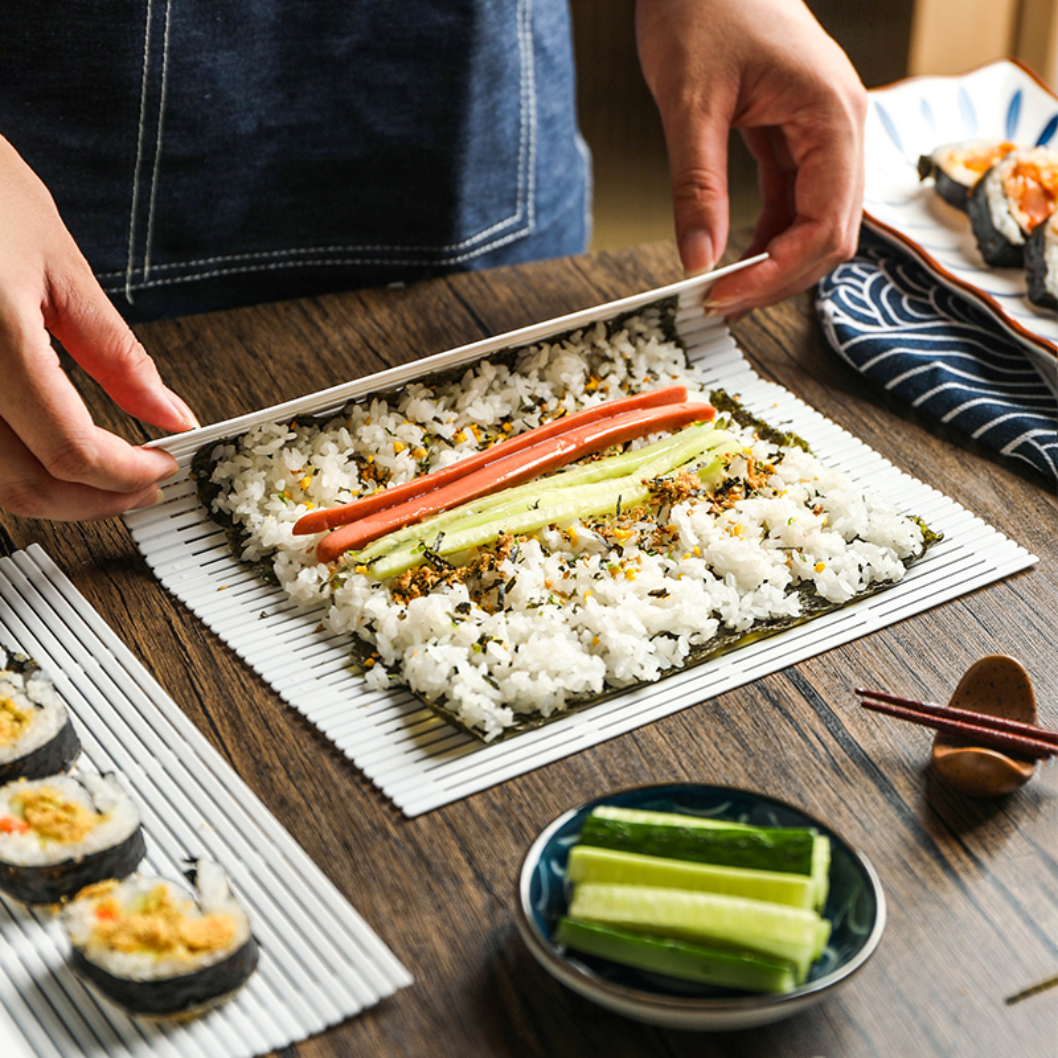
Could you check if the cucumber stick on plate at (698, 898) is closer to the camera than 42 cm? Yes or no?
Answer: no
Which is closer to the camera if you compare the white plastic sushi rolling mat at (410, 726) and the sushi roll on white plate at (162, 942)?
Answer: the sushi roll on white plate
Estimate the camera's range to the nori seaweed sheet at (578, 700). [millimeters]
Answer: ~669 mm
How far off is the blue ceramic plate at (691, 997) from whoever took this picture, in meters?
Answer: ~0.544 m
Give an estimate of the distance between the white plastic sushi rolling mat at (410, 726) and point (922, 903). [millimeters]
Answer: ~198 mm
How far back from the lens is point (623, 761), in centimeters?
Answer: ~65.0 cm
